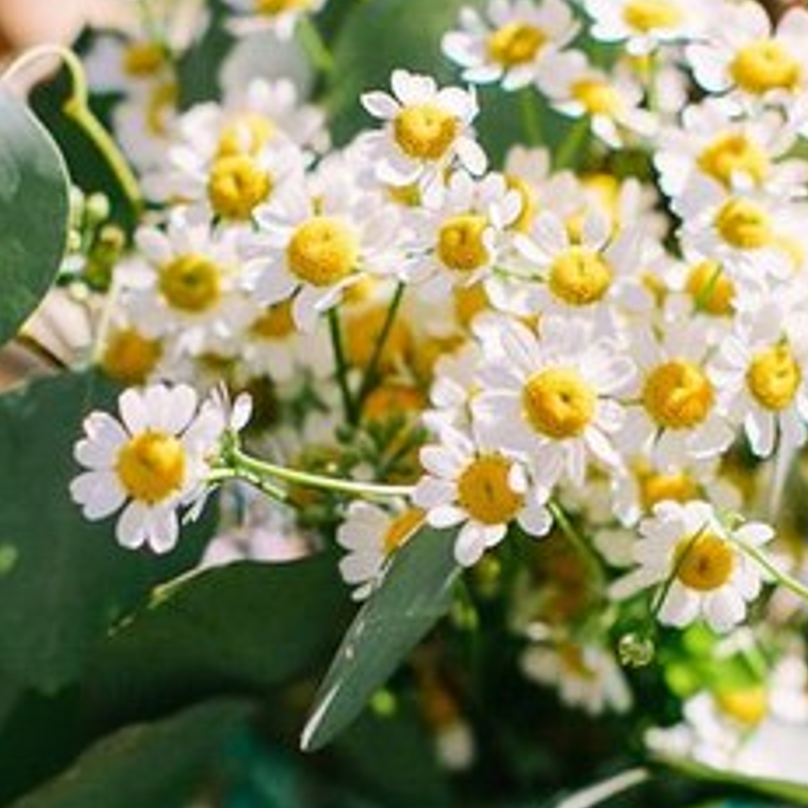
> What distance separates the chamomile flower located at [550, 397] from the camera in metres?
0.569 metres
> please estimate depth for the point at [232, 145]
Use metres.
0.598 metres
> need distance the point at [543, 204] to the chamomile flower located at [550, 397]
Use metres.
0.033 metres
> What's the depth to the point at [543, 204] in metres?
0.592 metres
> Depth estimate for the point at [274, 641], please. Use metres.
0.623 metres
